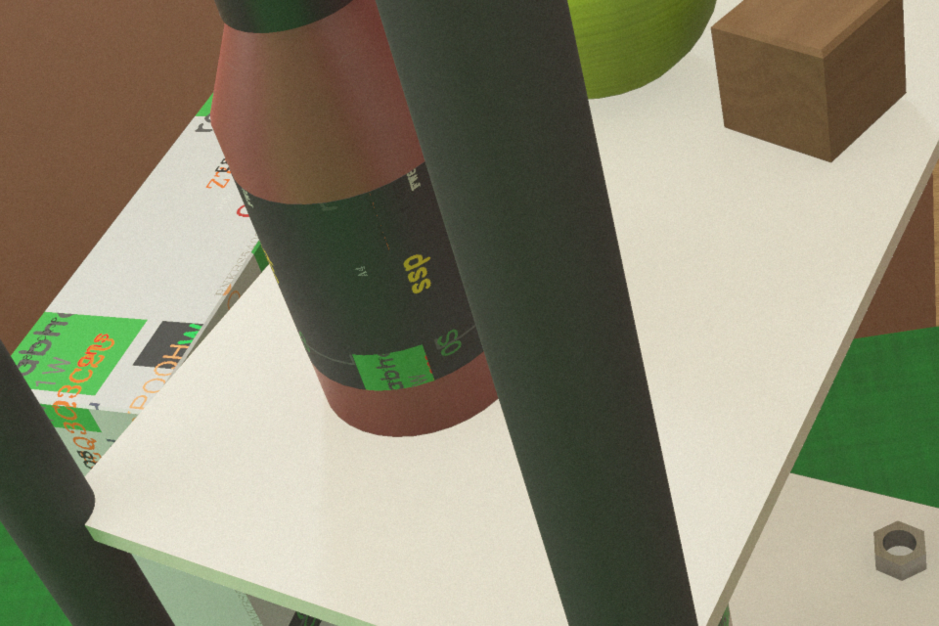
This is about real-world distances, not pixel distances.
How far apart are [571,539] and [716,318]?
13.0cm

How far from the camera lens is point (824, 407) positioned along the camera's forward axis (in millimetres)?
642

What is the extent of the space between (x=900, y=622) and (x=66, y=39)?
0.688 m

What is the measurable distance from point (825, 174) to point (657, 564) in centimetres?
17.0

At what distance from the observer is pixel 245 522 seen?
309mm

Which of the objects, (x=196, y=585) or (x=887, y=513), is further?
(x=887, y=513)

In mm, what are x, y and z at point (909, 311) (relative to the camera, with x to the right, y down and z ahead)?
(347, -1, 1124)

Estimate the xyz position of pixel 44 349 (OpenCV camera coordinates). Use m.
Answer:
(-0.133, 0.011, 0.446)

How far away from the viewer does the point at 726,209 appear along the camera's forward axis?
1.149 feet

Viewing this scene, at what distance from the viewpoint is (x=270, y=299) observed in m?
0.365

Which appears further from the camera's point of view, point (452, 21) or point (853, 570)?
point (853, 570)

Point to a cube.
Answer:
[809,69]

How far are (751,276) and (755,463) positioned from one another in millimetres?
57

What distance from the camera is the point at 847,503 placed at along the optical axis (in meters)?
0.593

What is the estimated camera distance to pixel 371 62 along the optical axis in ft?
0.871

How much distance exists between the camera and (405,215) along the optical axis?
0.917ft

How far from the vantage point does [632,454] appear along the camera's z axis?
19.3 cm

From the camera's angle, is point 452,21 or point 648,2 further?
point 648,2
